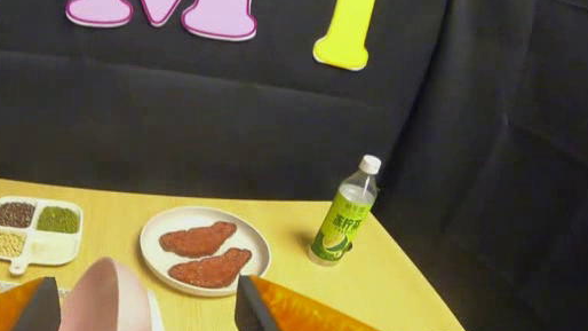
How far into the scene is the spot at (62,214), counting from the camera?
488 mm or so.
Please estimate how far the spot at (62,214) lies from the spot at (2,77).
Roughly 287 mm in a straight line.
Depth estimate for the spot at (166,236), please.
It's 532 mm away.
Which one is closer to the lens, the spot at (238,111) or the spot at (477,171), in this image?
The spot at (238,111) is the nearer one.
